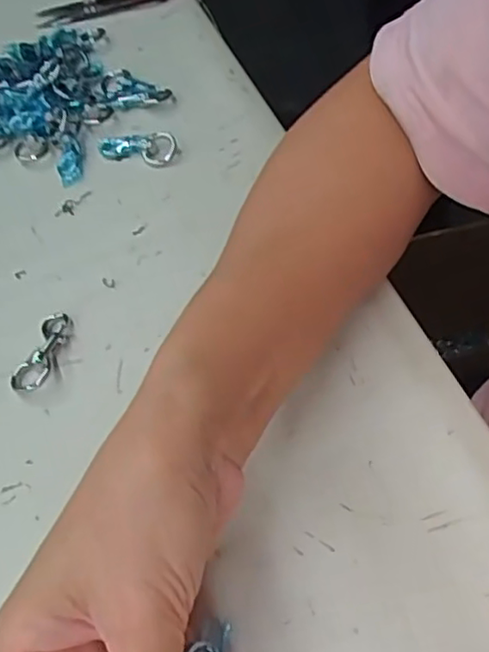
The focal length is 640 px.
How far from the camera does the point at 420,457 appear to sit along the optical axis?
0.28 m

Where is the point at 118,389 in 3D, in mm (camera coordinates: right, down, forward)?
(-62, 34, 333)

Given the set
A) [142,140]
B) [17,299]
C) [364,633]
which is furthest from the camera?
[142,140]

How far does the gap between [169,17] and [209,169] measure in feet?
0.59

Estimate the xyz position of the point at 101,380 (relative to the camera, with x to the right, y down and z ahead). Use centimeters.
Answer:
(-7.2, 3.0, 34.0)

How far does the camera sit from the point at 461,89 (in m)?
0.28

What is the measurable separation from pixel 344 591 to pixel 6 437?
7.22 inches

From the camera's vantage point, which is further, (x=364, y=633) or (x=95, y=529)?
(x=364, y=633)

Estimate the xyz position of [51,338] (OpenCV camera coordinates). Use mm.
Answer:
(-100, 9, 357)

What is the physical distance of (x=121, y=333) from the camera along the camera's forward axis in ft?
1.16

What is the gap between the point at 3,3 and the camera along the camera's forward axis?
585 mm

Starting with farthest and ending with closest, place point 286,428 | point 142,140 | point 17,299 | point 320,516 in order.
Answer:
1. point 142,140
2. point 17,299
3. point 286,428
4. point 320,516

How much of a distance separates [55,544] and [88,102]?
1.137 feet

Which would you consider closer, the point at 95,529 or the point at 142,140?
the point at 95,529

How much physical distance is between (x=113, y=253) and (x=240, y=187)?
0.09 m

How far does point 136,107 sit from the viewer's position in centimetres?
46.9

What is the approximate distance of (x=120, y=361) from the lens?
13.53 inches

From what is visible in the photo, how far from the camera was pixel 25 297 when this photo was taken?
1.254 feet

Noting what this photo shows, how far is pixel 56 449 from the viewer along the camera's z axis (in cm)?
32.0

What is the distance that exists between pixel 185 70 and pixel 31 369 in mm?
254

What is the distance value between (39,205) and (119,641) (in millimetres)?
299

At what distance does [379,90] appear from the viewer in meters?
0.31
